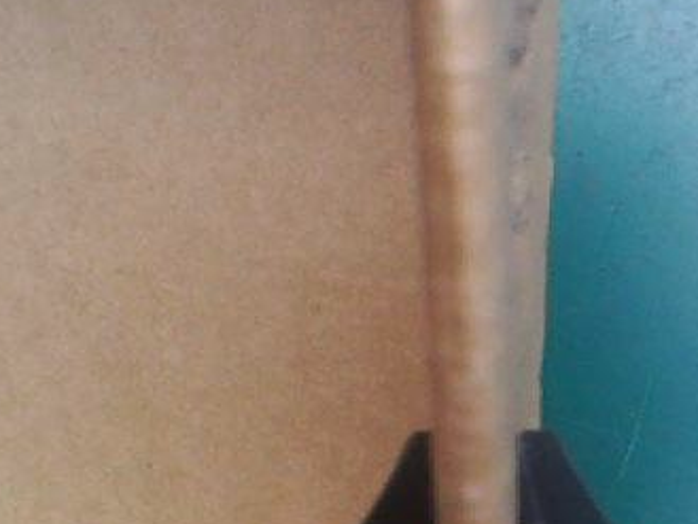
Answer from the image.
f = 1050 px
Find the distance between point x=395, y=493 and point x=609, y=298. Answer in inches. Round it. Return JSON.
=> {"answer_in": 8}
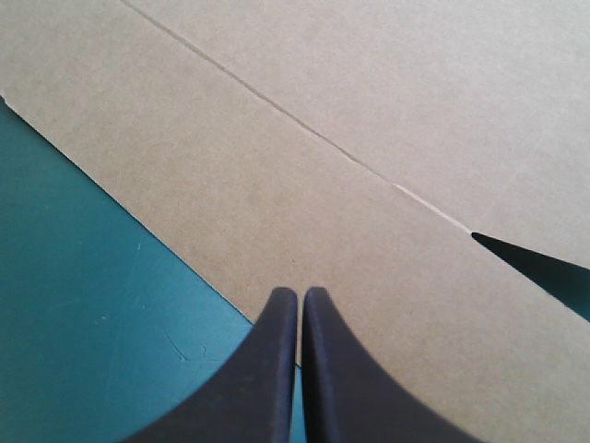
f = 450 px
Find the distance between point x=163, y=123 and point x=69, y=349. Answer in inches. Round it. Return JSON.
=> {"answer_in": 5}
